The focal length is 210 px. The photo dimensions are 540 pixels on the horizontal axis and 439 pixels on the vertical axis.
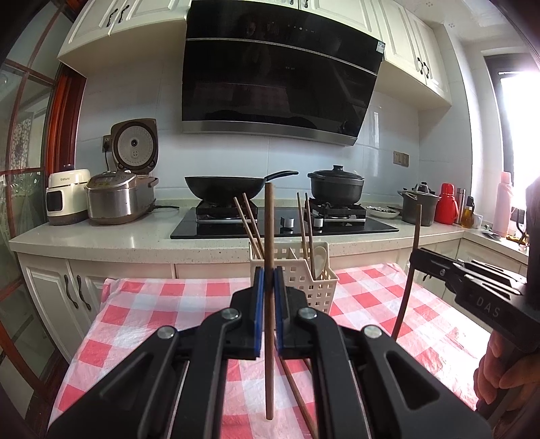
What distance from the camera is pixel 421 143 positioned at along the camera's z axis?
4.109 feet

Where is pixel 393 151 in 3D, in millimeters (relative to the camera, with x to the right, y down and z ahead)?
(884, -507, 1234)

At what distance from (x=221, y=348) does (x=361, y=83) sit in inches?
45.00

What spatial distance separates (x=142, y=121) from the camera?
0.741m

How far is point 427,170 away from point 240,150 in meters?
1.391

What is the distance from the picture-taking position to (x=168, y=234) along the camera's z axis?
0.566m

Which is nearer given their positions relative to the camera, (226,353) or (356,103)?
(226,353)

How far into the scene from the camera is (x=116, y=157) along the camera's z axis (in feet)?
2.591

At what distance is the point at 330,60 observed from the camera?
0.708 meters

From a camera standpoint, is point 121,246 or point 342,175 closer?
point 121,246

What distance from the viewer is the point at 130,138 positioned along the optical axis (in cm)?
76.4

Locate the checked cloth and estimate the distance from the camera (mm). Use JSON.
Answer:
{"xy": [246, 393], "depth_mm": 212}

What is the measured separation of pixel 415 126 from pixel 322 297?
5.435 feet

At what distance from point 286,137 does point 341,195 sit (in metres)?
0.482

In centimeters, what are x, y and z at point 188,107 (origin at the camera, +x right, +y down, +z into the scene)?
(-36.1, -51.0, 77.9)

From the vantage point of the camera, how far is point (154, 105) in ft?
2.789

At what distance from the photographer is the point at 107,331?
0.872 ft

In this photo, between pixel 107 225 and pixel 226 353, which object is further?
pixel 107 225
